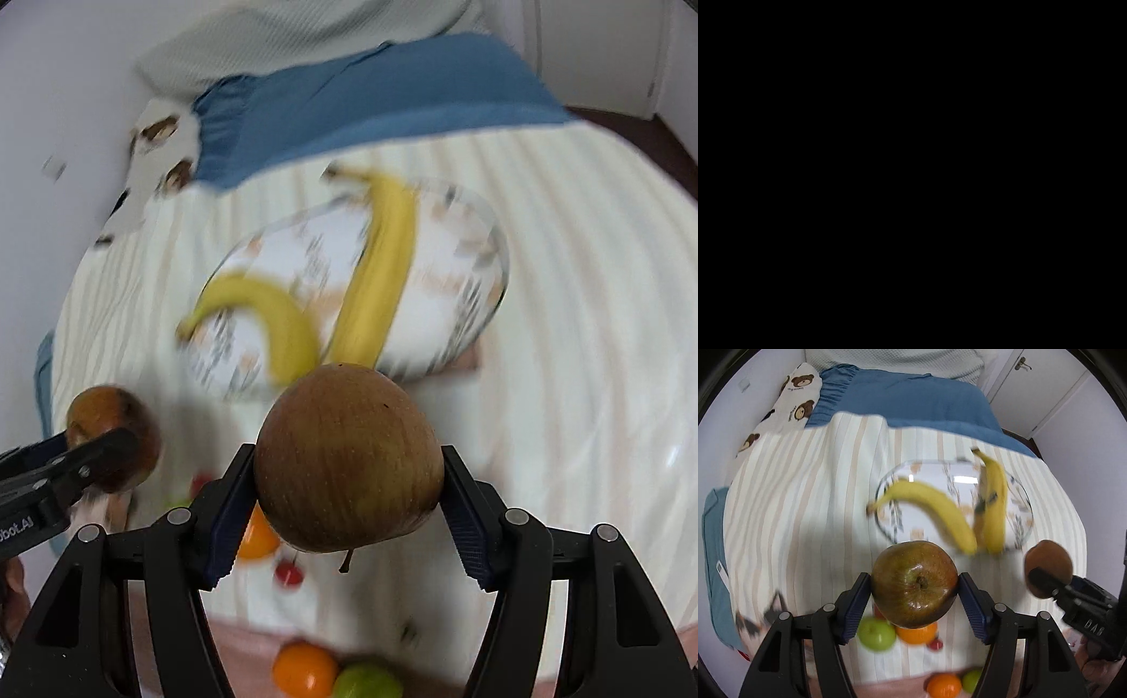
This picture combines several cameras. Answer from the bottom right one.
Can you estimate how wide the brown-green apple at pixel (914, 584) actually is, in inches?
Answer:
2.3
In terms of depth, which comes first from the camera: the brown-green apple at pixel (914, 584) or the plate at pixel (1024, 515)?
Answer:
brown-green apple
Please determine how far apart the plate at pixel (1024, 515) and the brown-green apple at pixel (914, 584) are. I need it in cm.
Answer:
27.6
